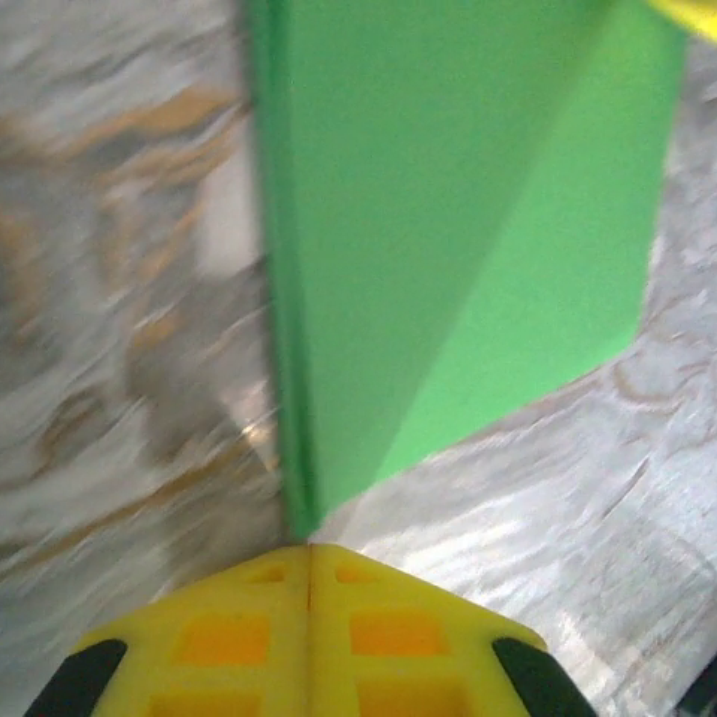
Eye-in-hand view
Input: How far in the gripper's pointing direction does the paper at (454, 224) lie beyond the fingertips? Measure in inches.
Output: 0.9 inches.
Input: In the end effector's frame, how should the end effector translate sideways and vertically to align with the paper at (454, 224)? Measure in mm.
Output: 23 millimeters to the right; 51 millimeters up.
